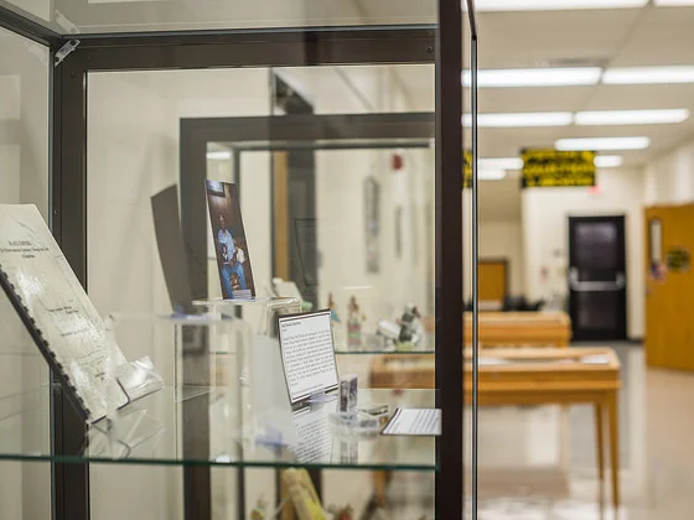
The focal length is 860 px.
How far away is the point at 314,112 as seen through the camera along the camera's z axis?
80.0 inches

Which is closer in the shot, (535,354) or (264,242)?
(264,242)

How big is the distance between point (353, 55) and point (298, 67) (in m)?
0.12

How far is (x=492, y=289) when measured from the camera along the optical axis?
20211 millimetres

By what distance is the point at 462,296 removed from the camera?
1.06 meters

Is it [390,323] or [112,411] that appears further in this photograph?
[390,323]

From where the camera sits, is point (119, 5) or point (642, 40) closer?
point (119, 5)

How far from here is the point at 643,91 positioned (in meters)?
8.50

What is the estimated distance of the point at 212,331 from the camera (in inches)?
67.1

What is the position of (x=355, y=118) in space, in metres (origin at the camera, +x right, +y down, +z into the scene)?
(0.02, -0.32, 1.97)

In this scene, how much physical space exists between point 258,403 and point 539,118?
9.10 metres

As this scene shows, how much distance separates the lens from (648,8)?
223 inches

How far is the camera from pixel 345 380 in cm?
140

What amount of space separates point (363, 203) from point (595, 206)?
14.5m

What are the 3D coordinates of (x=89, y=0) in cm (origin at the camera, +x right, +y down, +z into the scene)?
(-47, -48, 161)

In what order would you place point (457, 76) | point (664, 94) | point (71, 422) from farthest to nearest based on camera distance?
point (664, 94), point (71, 422), point (457, 76)

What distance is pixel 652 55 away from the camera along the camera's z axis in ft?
22.8

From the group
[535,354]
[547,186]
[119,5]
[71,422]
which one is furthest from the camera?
[547,186]

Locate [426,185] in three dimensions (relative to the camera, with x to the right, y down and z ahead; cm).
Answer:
(15, -14, 166)

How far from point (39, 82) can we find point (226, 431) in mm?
802

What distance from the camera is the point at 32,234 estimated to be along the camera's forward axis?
1.45m

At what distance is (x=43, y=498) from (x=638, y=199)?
1568 centimetres

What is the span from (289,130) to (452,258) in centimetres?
103
